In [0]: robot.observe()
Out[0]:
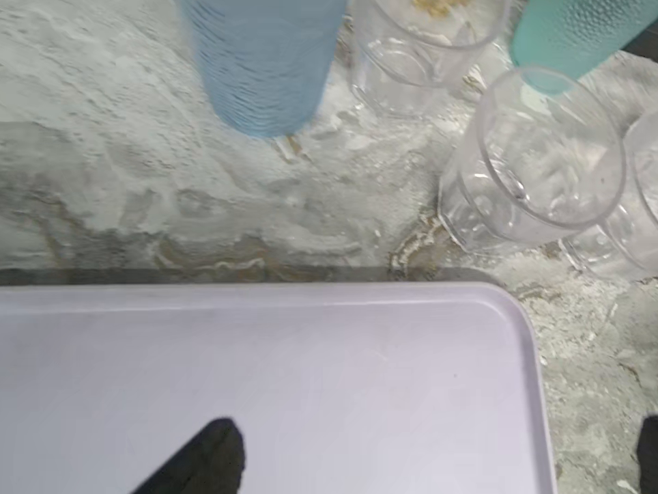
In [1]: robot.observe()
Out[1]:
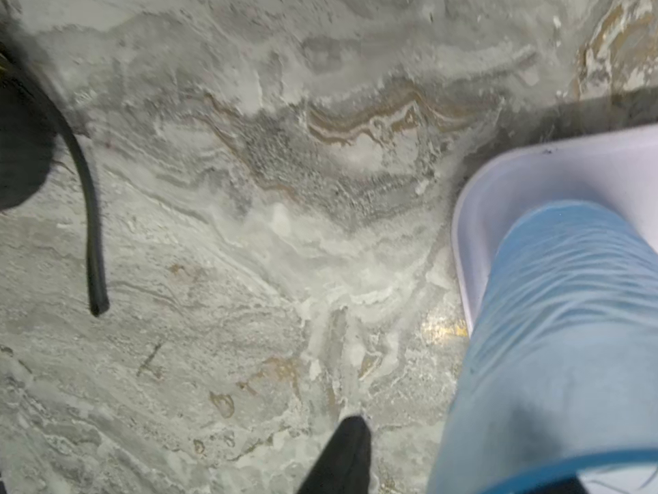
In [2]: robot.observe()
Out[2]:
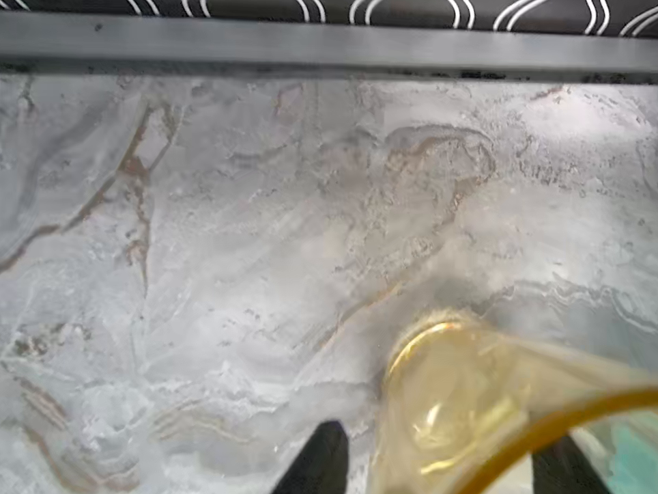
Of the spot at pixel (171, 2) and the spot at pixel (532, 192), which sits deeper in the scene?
the spot at pixel (171, 2)
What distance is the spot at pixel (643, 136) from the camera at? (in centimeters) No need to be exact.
~20 cm
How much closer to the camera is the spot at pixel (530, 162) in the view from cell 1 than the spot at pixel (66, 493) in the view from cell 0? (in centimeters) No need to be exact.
6 cm
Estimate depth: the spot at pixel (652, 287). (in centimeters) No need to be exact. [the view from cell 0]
~28 cm
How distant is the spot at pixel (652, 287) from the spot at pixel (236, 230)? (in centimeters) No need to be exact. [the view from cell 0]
~27 cm
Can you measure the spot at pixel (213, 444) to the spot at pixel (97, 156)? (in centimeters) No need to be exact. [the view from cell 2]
~12 cm
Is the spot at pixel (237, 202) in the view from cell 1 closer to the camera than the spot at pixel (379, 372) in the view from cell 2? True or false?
false
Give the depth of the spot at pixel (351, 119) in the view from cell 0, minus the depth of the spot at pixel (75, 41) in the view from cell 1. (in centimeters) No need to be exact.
5 cm
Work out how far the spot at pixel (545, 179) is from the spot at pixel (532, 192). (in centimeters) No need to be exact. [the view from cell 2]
~1 cm
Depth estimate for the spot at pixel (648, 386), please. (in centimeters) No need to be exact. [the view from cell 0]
~26 cm
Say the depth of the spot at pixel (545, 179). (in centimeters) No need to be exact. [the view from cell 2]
~20 cm
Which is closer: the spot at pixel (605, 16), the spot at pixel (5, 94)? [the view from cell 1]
the spot at pixel (605, 16)
